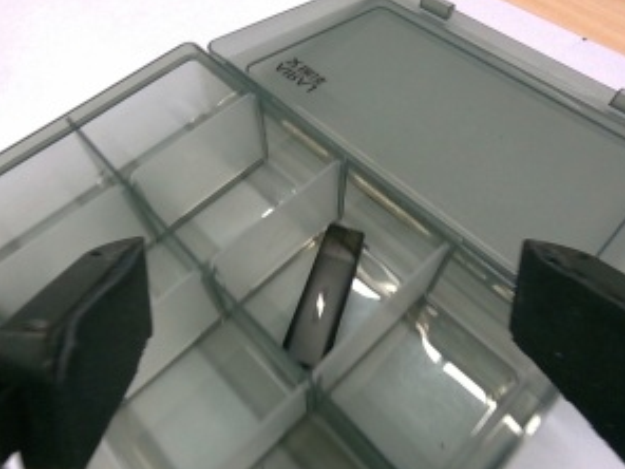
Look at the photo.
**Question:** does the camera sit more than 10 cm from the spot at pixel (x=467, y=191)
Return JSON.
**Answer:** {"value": true}

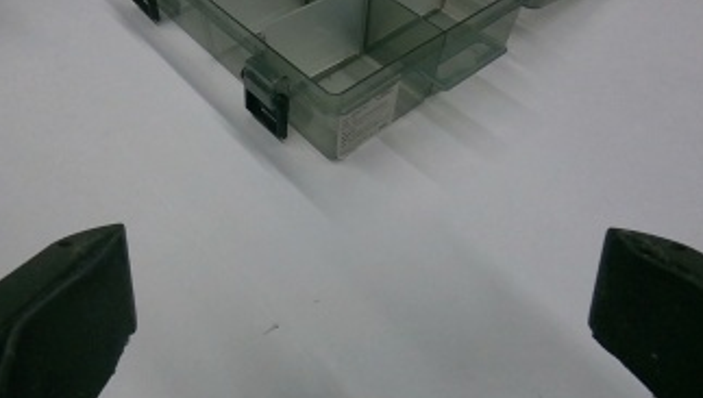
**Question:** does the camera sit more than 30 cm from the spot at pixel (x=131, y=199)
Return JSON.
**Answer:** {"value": false}

